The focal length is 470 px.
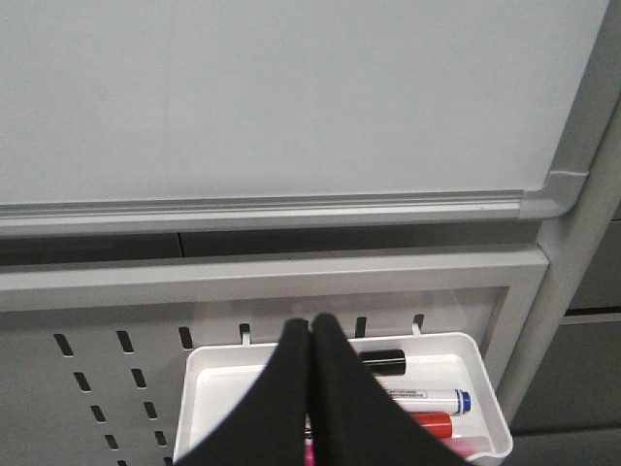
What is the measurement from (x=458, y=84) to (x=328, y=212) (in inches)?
3.54

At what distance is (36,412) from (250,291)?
0.701 feet

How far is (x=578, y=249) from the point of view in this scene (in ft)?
0.919

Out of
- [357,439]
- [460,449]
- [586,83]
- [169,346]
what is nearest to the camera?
[357,439]

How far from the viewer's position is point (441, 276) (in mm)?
293

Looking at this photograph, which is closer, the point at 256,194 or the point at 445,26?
the point at 445,26

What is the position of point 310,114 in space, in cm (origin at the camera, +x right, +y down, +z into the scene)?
(-0.2, -5.1, 22.4)

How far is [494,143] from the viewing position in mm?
244

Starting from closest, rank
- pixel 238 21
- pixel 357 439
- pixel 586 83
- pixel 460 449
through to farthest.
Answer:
pixel 357 439, pixel 238 21, pixel 586 83, pixel 460 449

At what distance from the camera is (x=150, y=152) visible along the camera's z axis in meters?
0.229

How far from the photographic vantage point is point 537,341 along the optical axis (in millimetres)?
327

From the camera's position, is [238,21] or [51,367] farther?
[51,367]

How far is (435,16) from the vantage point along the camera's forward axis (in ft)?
0.667

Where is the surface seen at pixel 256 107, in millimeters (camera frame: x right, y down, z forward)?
(-27, -53, 219)

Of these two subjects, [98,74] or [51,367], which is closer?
[98,74]

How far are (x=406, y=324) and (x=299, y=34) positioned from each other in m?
0.209

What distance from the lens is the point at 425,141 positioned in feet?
0.784

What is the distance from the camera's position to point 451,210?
266 mm

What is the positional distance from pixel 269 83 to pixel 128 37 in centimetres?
6.0

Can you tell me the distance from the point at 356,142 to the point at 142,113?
0.101 metres

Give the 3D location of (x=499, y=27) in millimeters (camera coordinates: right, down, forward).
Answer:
(80, -85, 208)

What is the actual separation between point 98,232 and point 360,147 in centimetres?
14.3

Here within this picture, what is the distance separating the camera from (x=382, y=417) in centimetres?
7.2
